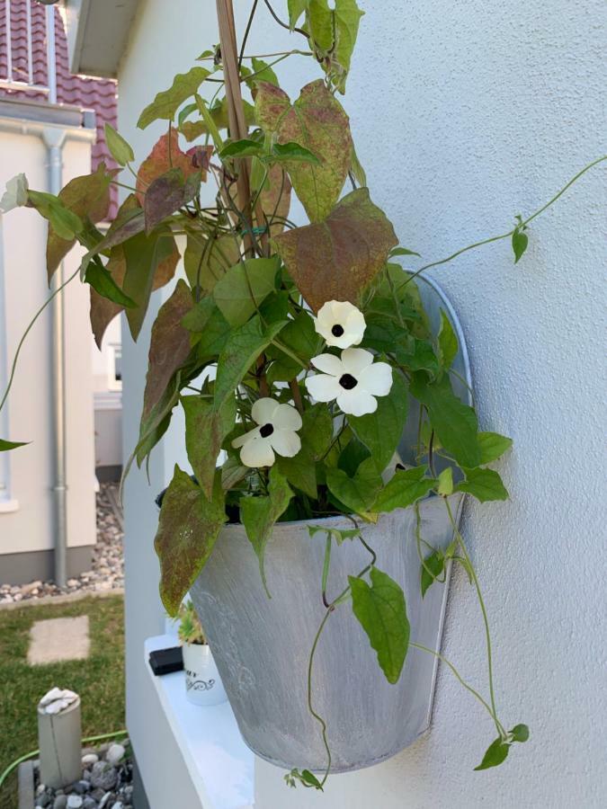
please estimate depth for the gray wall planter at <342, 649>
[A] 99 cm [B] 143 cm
[A]
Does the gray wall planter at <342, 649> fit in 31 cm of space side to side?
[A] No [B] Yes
[B]
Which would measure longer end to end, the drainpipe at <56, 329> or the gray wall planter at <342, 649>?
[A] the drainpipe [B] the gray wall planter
[A]
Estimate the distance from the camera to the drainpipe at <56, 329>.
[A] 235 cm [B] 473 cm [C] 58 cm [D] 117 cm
[B]
